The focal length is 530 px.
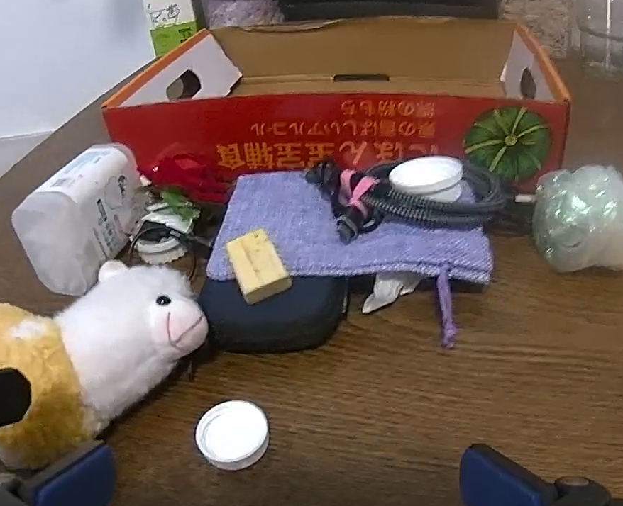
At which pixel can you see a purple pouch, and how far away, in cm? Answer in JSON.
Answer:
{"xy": [274, 207], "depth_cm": 29.3}

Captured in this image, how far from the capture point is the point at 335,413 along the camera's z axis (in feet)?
0.73

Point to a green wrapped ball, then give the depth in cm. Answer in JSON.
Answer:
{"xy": [587, 229], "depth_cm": 24.7}

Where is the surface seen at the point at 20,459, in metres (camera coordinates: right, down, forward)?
(-0.125, 0.085, 0.188)

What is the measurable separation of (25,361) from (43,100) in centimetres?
98.2

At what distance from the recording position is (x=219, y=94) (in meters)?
0.52

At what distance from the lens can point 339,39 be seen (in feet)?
1.71

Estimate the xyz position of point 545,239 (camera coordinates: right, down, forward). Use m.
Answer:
(0.131, -0.011, 0.277)

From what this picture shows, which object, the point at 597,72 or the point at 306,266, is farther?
the point at 597,72

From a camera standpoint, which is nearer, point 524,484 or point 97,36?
point 524,484

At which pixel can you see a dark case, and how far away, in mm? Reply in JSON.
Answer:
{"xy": [275, 315], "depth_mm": 238}

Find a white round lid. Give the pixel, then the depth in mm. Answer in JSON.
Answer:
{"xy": [233, 435], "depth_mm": 208}

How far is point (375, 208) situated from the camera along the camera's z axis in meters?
0.28

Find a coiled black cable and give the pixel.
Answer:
[424, 206]

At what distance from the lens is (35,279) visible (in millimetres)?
331

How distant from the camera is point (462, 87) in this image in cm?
51.1

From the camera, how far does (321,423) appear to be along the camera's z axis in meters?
0.22

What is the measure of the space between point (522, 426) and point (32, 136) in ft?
3.76

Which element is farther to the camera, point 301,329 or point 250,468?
point 301,329

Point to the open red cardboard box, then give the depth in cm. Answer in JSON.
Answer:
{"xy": [339, 137], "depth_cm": 34.7}

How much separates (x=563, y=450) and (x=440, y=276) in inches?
3.94

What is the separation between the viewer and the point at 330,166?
301mm

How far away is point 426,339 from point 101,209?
0.665 feet
